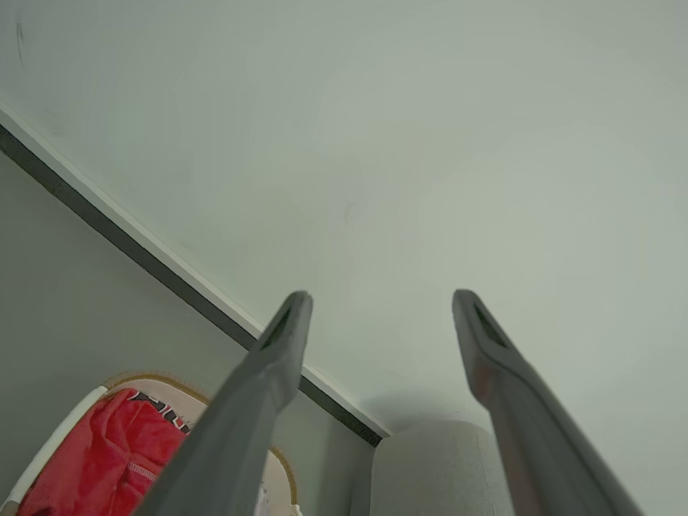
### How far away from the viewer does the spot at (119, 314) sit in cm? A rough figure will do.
about 58 centimeters

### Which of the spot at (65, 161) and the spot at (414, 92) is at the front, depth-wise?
the spot at (414, 92)

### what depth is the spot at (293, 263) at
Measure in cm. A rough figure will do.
about 63 centimeters

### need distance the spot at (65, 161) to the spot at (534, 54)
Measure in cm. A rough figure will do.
about 70 centimeters

